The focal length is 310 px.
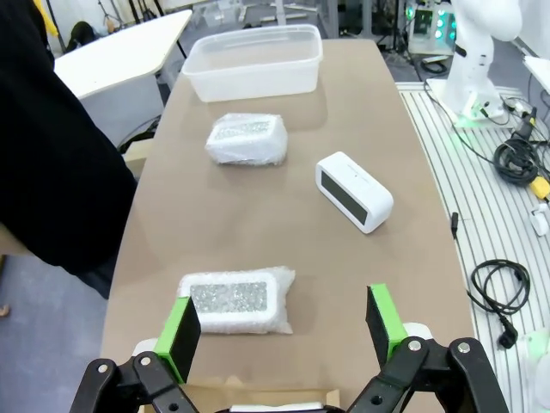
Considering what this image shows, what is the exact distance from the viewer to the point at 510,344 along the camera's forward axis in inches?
17.32

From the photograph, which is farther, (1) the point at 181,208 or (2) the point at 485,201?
(2) the point at 485,201

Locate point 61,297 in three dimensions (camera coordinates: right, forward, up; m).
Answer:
(-1.322, 1.534, -0.522)

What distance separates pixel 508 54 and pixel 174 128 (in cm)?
333.9

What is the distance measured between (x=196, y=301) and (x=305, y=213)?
0.24 m

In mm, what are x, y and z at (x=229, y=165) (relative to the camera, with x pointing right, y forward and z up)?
(-96, 616, 92)

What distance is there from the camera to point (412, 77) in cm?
209.4

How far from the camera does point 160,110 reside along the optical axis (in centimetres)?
223.0

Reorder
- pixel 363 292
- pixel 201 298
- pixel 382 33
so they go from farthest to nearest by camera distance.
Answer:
pixel 382 33
pixel 363 292
pixel 201 298

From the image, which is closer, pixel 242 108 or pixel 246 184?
pixel 246 184

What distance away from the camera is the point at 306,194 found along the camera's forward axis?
555mm

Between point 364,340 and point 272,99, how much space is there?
56.1 cm

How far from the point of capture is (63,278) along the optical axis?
5.256ft

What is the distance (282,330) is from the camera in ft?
1.35

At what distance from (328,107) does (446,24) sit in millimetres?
2632

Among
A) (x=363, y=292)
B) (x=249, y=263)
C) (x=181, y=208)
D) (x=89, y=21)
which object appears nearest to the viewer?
(x=363, y=292)

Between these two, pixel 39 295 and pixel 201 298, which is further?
pixel 39 295

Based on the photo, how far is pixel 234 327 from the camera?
395 mm

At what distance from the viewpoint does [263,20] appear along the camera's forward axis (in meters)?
3.03

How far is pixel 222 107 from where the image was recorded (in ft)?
2.38

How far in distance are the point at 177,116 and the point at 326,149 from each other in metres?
0.39

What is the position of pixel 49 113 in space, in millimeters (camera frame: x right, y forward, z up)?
(-424, 449, 182)

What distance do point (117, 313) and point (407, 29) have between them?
279.2 centimetres
